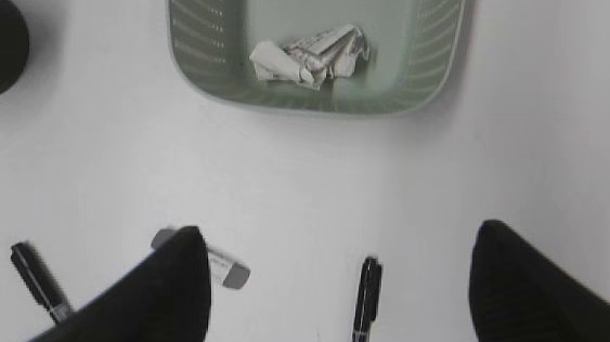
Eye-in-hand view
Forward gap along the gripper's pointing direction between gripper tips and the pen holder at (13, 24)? Approximately 241 millimeters.
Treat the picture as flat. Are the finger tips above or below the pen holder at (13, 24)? Below.
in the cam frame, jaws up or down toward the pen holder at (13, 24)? Up.
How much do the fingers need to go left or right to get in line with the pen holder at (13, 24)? 199 millimeters to the left.
